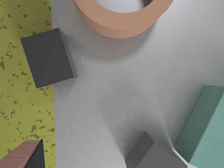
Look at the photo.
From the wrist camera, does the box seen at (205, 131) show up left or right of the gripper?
Right
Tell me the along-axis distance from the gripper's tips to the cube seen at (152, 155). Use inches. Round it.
About 4 inches
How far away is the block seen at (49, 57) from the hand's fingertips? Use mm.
About 146 millimetres
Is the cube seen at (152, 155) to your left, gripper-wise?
No
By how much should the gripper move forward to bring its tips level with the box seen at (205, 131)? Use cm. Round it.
About 11 centimetres
